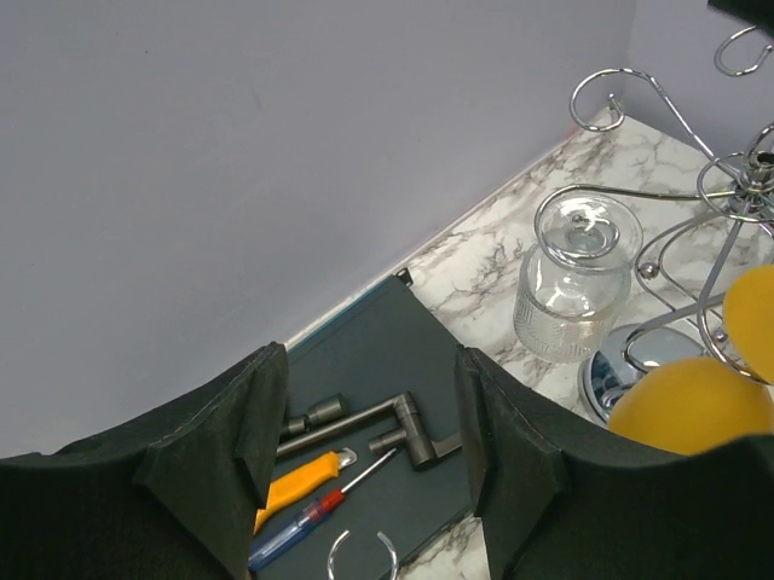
(1) are the fingers sitting to the right of the screwdriver near 264,552? Write 1 for yes and 0 for no.
Solution: 1
(2) Relative position in the image: is the screwdriver near 264,552 right or left of the dark tool tray near 385,347?
Solution: left
(3) If the gripper moves 10 cm straight forward, do its fingertips overshoot the position level with the dark tool tray near 385,347? Write 1 for yes and 0 for no.
Solution: 0
(4) With the dark tool tray near 385,347 as the fixed target, is the screwdriver near 264,552 moved down or up in the image?
Solution: up
